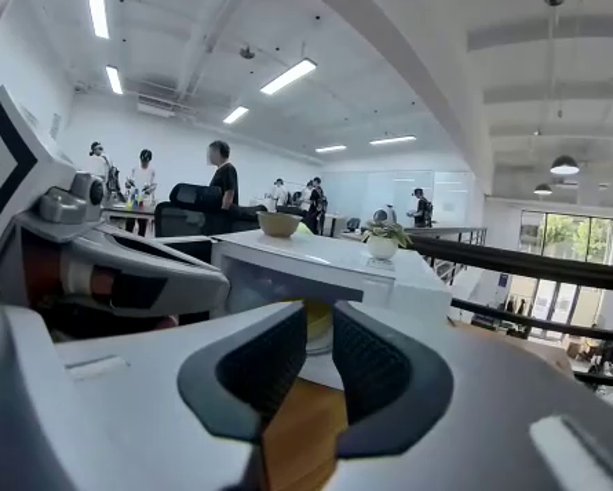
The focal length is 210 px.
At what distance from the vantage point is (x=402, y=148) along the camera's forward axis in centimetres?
495.1

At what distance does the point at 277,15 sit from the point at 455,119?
2748 mm

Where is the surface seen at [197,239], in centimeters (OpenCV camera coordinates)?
(-20.1, -0.6, 37.0)

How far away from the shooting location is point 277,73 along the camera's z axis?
332.4 cm

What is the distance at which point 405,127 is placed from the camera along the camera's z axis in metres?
4.541

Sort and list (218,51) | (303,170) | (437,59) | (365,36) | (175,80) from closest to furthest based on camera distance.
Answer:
(365,36) < (437,59) < (218,51) < (175,80) < (303,170)

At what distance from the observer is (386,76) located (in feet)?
9.475

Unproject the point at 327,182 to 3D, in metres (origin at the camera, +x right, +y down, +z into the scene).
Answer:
(0.667, -2.041, 6.594)

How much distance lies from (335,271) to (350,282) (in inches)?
1.13

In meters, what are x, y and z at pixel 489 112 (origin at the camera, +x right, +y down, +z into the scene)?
(3.719, -2.515, 2.749)

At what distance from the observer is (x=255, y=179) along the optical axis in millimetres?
5956

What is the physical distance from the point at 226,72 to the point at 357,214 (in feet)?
16.385

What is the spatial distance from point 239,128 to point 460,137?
5637mm

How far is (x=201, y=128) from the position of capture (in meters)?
5.029

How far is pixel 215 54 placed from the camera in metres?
2.746

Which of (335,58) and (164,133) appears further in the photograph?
(164,133)

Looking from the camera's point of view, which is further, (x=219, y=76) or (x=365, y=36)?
(x=219, y=76)

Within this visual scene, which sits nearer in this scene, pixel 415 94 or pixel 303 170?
pixel 415 94

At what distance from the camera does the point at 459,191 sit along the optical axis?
13.844ft

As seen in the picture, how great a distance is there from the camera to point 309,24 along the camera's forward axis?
1931 millimetres

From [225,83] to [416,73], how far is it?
15.051 ft

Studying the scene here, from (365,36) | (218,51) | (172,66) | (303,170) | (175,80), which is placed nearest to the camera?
(365,36)

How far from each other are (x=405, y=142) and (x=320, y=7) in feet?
13.565
